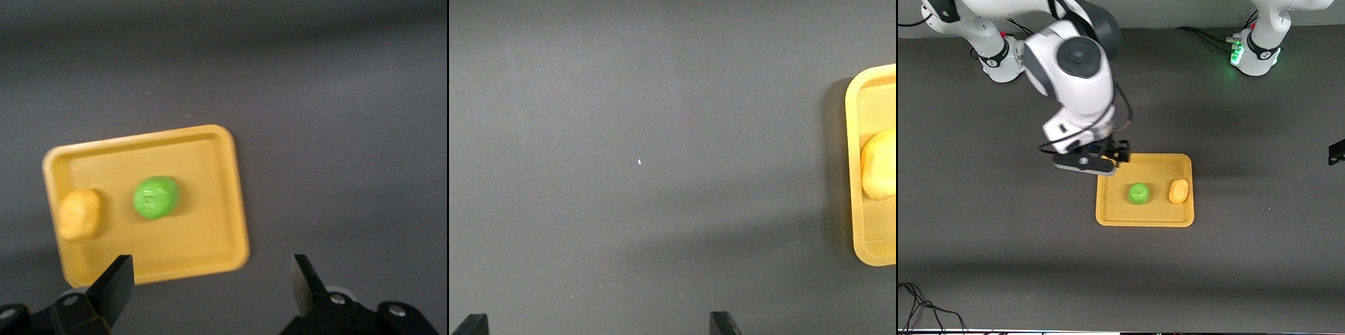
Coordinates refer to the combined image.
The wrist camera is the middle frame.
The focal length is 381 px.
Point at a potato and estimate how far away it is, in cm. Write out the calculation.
Location: (888, 162)
Edge pixels: (886, 130), (890, 197)
Size in pixels = √((890 - 886)² + (197 - 130)²) = 67 px
Physical size ≈ 8.4 cm
Distance = focal length · physical size / size in pixels = 381 · 8.4 / 67 = 47.8 cm
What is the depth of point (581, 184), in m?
0.521
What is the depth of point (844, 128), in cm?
50.4
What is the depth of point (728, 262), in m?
0.539
